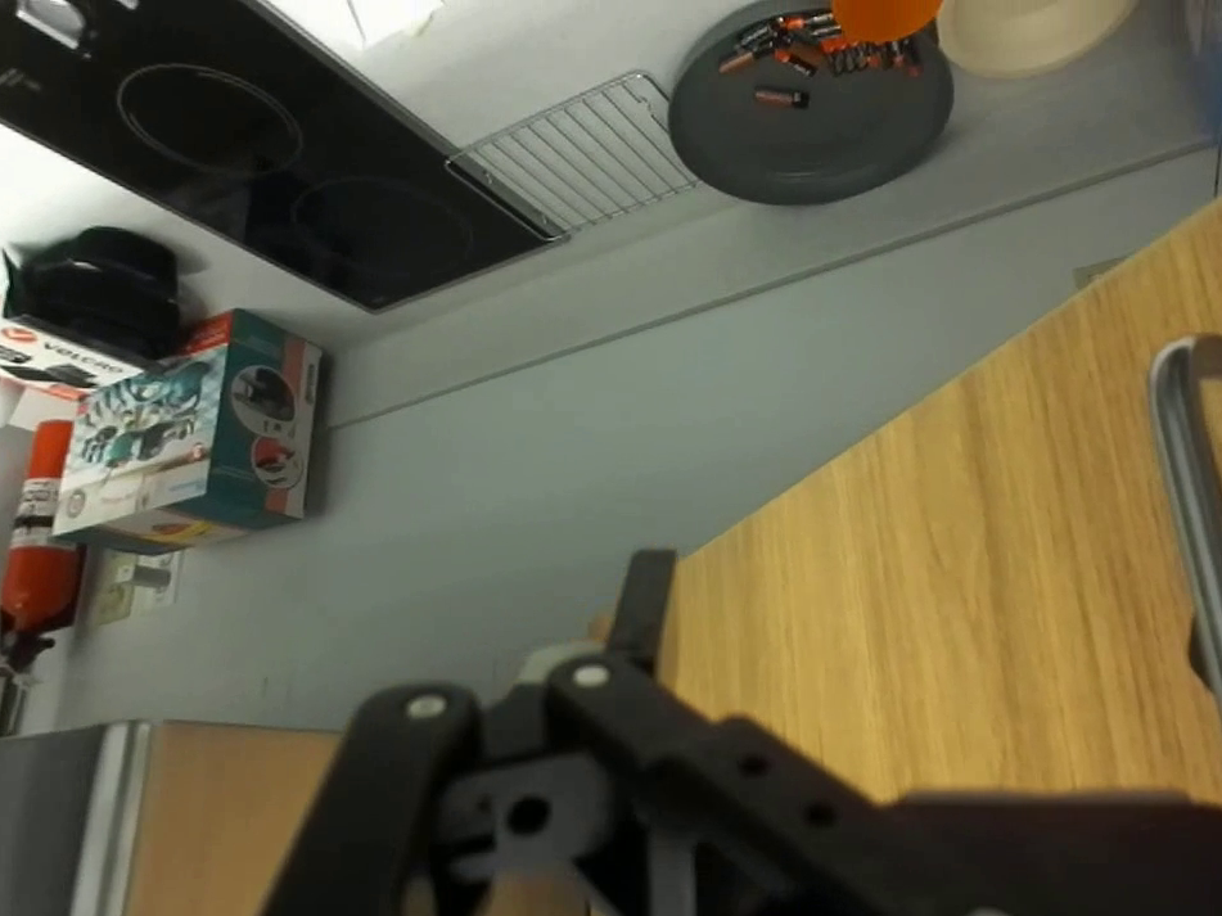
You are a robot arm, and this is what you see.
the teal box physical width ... 32.1 cm
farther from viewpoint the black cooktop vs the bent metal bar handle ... the black cooktop
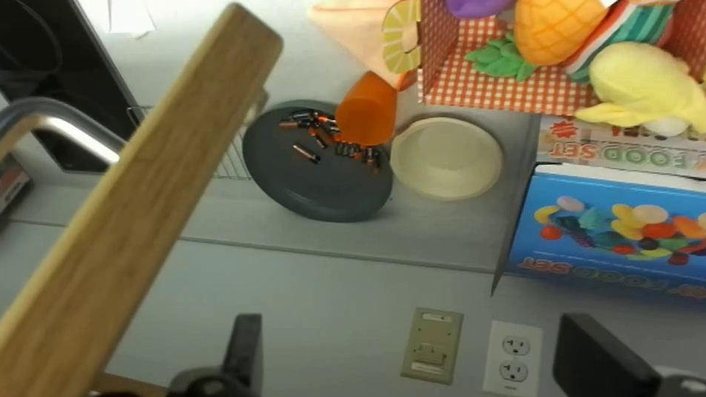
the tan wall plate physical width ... 7.3 cm
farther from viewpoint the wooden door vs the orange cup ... the orange cup
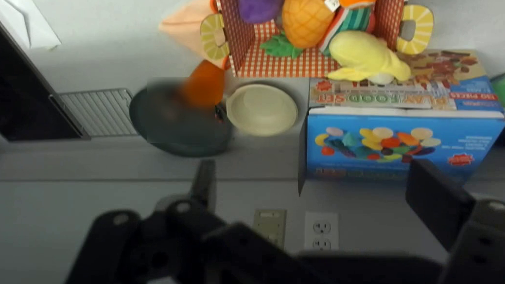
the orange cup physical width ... 7.9 cm
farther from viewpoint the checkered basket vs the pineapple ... the checkered basket
